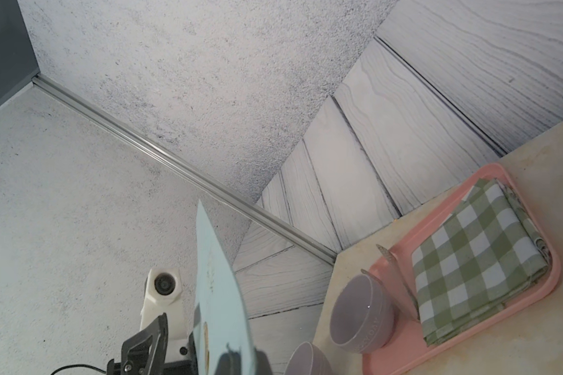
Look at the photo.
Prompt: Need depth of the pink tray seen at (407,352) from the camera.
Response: ~44.1 centimetres.

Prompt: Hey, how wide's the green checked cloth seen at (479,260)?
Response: ~16.1 centimetres.

